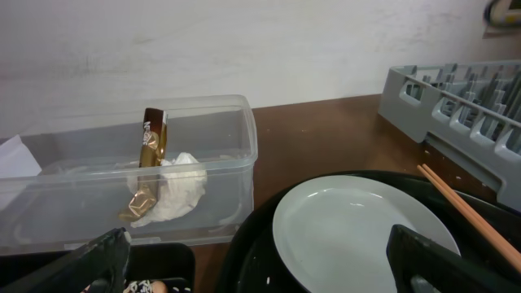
| the plate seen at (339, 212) offset from fingertips along pointing direction | 191 millimeters. |
| the plate L/R of the gripper | Right. |
